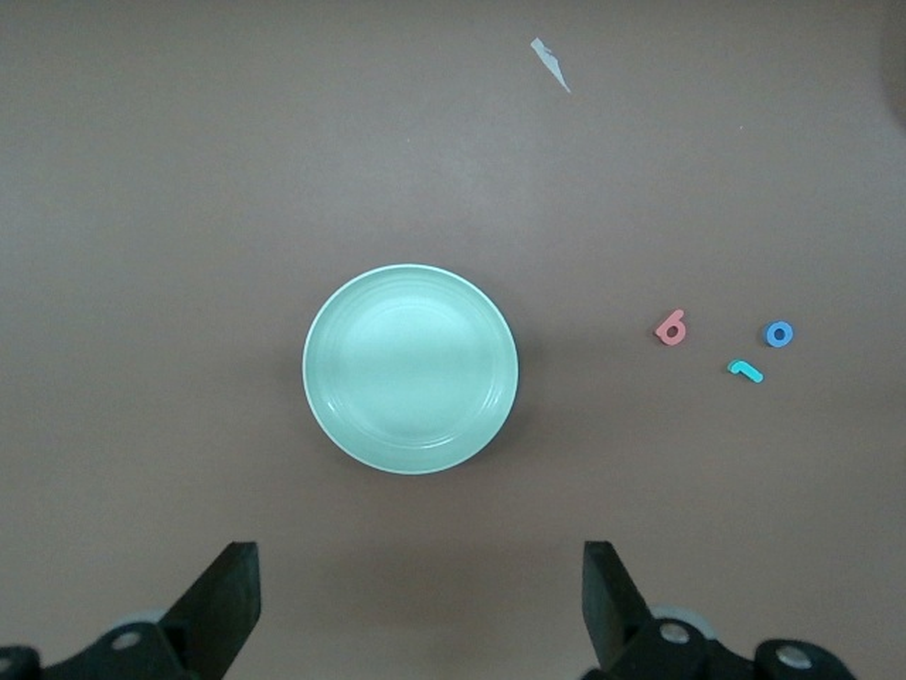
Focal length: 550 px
<question>Robot, how far forward along the approach axis is the green plate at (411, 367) from your fingertips?</question>
<answer>Looks like 36.5 centimeters.</answer>
<question>How far left or right of the fingertips is the green plate?</question>
<answer>That's 3.5 centimeters left.</answer>
